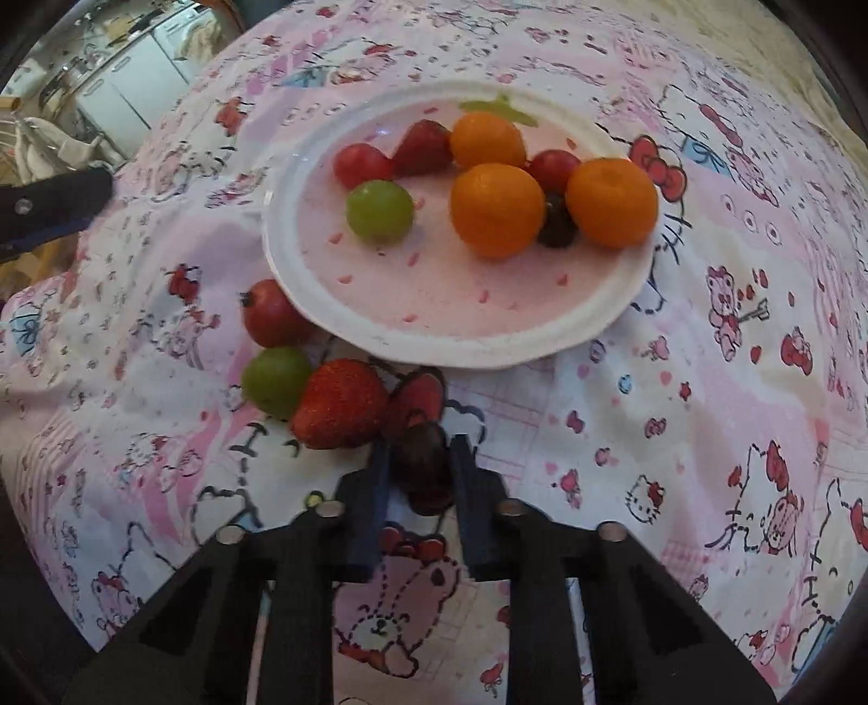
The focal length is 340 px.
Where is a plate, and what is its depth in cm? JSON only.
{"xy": [420, 302], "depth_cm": 14.6}
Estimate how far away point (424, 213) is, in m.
0.164
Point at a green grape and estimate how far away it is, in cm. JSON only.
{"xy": [381, 209], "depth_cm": 14.2}
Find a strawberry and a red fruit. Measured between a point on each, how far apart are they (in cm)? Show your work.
Strawberry: pixel (423, 150), depth ≈ 15.5 cm
Red fruit: pixel (342, 410), depth ≈ 11.1 cm
Gap across the image ≈ 13.3 cm
Depth gap = 15.5 − 11.1 = 4.4 cm
Straight-line distance = √(gap across the image² + depth gap²) = √(13.3² + 4.4²) = 14.0 cm
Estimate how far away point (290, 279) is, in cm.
13.2
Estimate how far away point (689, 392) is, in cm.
10.1
